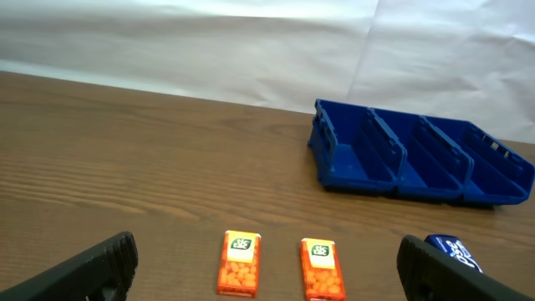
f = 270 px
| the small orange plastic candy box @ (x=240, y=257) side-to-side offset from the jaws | left 2.9 centimetres |
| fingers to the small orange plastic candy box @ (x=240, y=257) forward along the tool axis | 12.0 centimetres |
